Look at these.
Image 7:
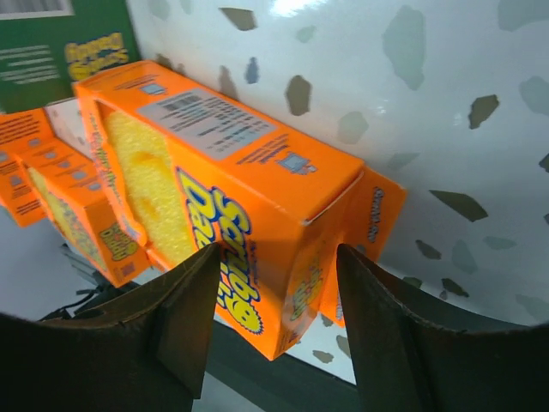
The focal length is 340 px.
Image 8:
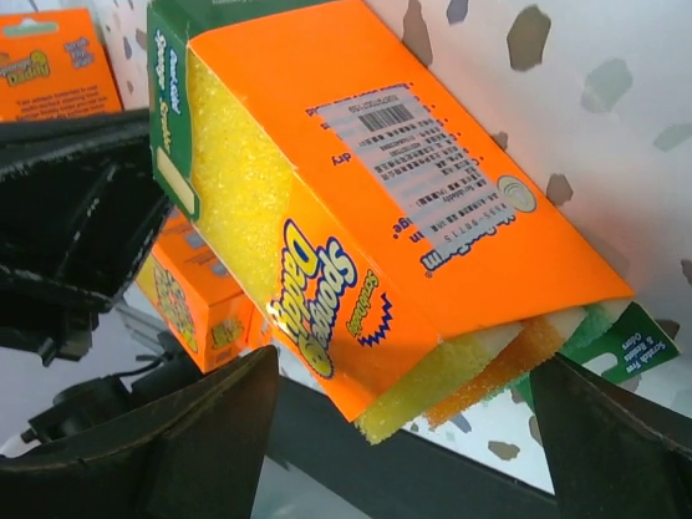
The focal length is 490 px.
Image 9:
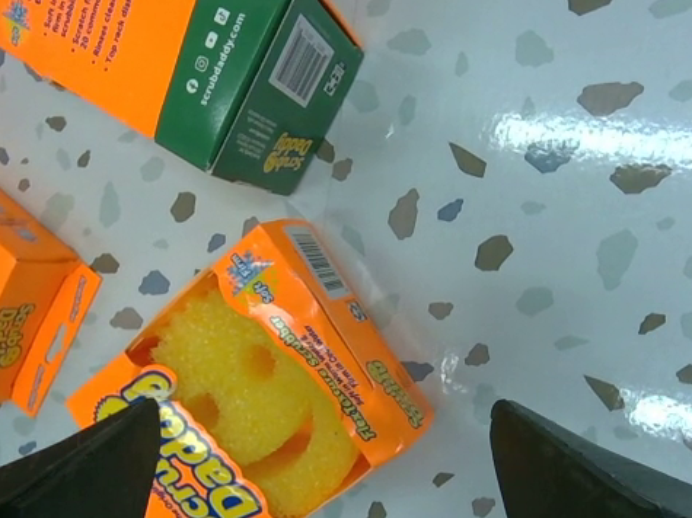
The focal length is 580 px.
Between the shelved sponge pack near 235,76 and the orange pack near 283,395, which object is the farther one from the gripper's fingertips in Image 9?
the shelved sponge pack

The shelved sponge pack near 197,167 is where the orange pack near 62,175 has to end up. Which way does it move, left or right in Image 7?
right

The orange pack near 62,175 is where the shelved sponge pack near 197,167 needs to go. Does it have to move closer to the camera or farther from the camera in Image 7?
farther

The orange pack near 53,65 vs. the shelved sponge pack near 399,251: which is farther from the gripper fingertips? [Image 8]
the orange pack

